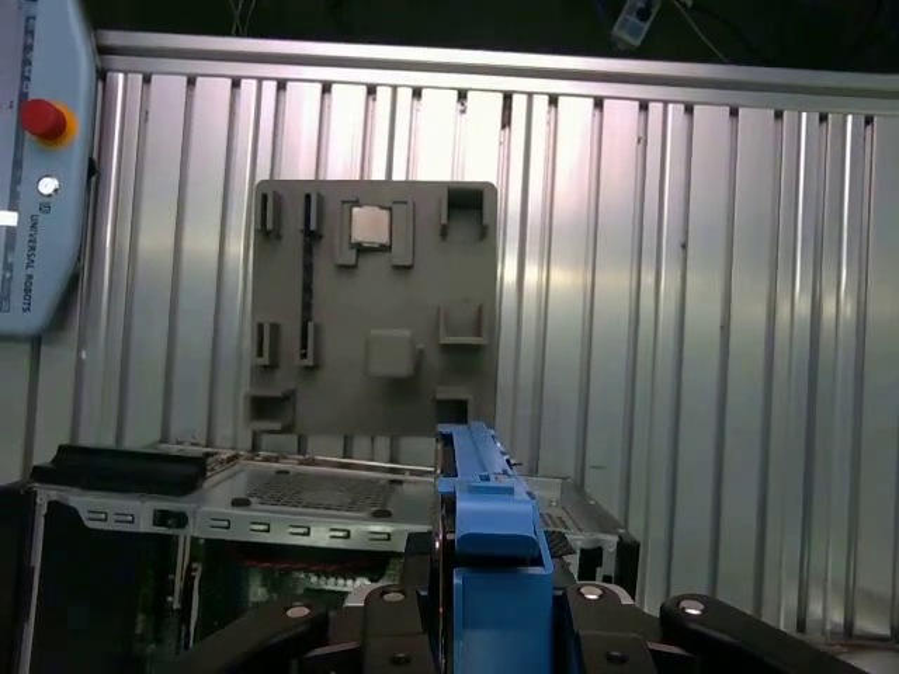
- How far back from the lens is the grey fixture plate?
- 474 mm from the camera.
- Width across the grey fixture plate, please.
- It's about 210 mm across.
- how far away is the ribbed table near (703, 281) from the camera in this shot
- Close to 486 mm.
